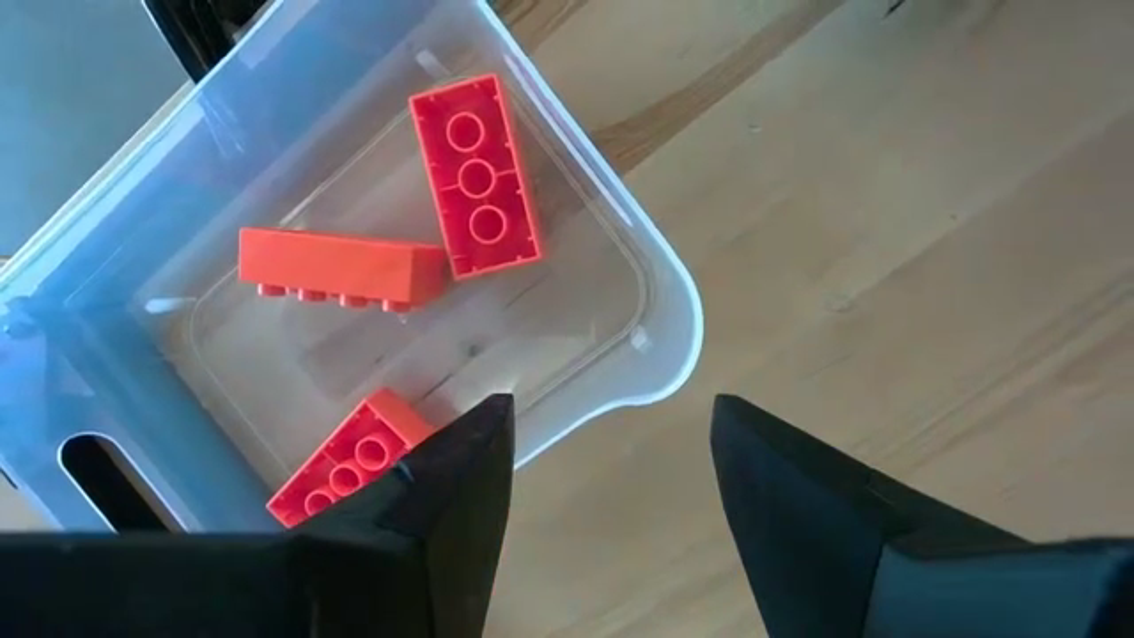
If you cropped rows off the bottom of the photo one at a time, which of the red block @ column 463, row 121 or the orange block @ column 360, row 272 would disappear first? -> the orange block
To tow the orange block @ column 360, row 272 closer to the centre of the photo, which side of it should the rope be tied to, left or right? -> right
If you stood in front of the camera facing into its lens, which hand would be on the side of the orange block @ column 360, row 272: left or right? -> right
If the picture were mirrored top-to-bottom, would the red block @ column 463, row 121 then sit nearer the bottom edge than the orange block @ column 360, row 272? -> yes
